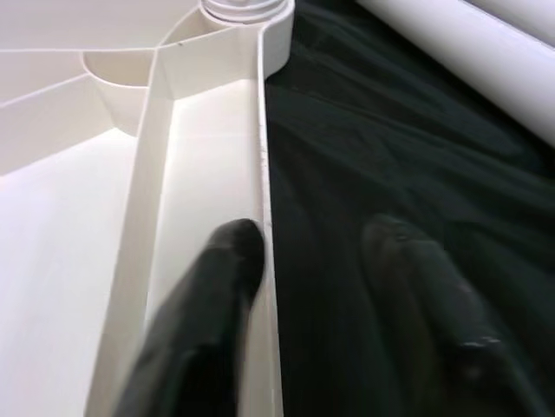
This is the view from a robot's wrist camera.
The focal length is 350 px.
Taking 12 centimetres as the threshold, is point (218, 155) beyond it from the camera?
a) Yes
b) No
a
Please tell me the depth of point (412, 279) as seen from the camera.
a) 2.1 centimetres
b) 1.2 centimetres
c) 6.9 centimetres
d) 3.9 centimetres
c
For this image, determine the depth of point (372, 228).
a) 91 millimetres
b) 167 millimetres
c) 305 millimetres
a
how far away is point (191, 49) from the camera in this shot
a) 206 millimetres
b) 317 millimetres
a
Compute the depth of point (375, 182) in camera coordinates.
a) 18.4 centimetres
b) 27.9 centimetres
a
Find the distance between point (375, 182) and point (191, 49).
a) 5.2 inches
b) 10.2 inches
a
